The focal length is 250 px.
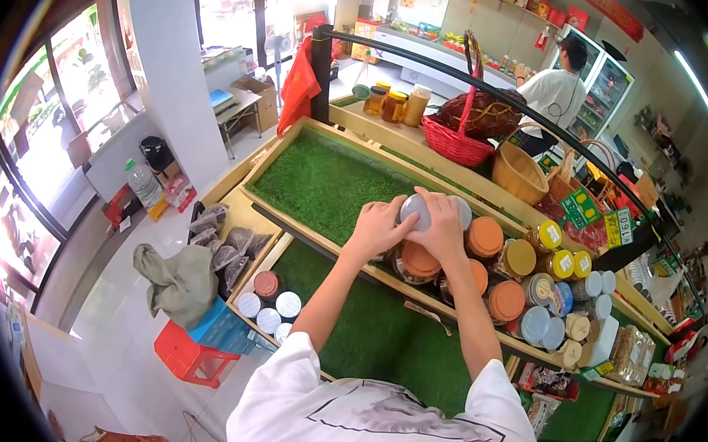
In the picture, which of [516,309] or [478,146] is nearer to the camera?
[516,309]

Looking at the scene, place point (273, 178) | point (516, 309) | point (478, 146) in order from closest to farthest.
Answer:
point (516, 309), point (478, 146), point (273, 178)

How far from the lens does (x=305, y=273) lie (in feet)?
3.22

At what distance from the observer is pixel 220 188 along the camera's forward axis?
1186mm

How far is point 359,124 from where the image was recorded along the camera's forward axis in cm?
81.1

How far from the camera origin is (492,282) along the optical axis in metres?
0.53

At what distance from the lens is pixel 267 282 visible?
0.84 metres

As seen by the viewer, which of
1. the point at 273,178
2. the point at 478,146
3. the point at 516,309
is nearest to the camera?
the point at 516,309

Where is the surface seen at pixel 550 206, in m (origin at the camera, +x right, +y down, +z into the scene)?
(0.702, -0.049, 0.690)

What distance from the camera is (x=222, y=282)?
2.999ft

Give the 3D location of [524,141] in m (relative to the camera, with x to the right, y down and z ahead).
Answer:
(1.221, -0.570, 1.421)

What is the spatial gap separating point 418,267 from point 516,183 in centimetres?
46.3

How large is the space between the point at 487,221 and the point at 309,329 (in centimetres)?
46.0

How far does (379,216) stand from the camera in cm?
47.7

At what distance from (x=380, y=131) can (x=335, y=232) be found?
0.38m

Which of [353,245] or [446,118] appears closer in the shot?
[353,245]

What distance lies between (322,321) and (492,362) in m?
0.32

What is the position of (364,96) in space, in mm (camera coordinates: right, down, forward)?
(29, -372, 679)

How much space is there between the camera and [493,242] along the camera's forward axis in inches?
20.49

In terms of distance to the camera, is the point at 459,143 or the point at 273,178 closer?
the point at 459,143

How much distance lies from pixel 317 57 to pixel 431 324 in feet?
3.33

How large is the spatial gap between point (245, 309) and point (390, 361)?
1.909ft

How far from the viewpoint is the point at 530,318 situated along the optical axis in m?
0.44
